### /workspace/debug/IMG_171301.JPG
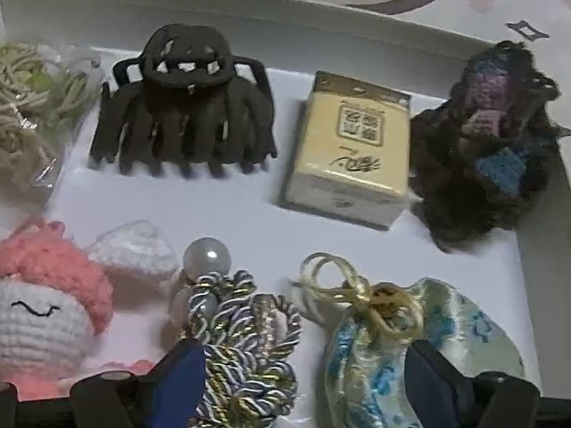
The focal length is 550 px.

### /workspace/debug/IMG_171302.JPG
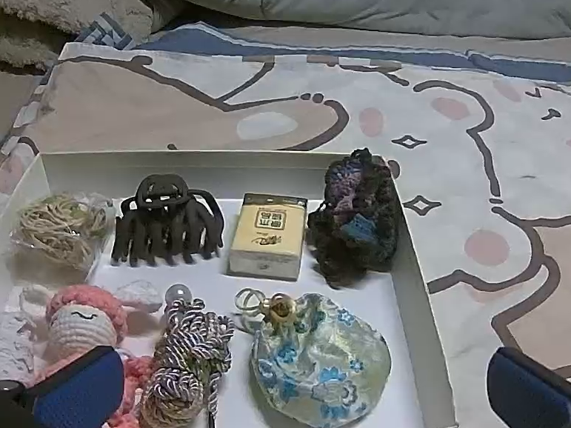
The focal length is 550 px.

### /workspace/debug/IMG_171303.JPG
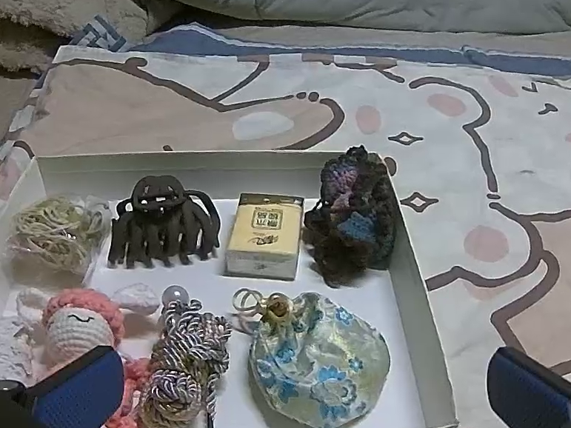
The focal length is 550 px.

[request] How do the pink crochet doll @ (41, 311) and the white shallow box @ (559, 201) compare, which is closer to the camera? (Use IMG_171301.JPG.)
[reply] The pink crochet doll.
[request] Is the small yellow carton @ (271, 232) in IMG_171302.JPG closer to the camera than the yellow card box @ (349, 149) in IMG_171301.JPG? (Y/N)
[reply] N.
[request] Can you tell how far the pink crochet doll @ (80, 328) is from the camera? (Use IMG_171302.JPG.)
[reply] 31.8 cm.
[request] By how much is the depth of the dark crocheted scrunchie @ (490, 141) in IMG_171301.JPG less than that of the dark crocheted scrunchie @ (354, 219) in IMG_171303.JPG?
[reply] 16.1 cm.
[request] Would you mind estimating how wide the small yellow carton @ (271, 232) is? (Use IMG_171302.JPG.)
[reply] 5.5 cm.
